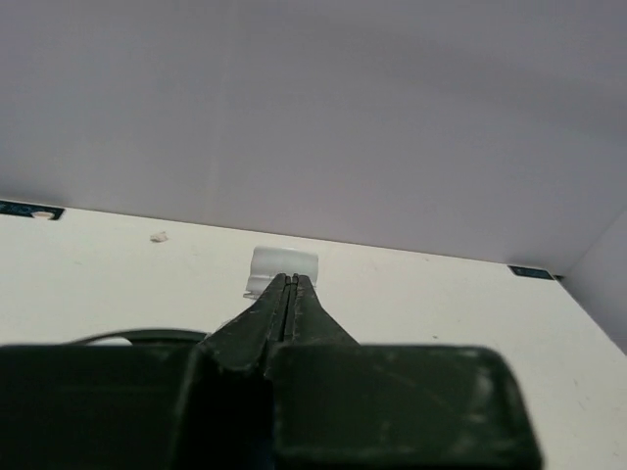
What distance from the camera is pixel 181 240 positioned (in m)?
0.635

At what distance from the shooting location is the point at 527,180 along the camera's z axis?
0.713 metres

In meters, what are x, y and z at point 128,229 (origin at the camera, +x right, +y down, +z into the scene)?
(-0.288, -0.015, 0.623)

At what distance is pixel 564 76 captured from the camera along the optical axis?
23.62 inches

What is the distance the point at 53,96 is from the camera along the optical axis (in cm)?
52.5

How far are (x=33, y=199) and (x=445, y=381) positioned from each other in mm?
739

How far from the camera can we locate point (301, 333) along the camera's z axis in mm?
87

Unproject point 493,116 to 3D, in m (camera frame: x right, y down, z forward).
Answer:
(0.307, -0.201, 0.626)

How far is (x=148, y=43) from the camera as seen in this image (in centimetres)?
50.2

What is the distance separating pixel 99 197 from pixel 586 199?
0.907m

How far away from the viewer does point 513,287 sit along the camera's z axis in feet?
2.540

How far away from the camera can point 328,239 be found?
2.423 ft

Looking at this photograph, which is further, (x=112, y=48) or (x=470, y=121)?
(x=470, y=121)

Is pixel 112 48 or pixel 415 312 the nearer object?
pixel 112 48

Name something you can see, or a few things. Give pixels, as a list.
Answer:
- white cap [284, 260]

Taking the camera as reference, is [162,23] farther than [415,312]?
No

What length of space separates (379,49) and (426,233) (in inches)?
14.33

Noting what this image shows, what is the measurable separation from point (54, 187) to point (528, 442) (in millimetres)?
719
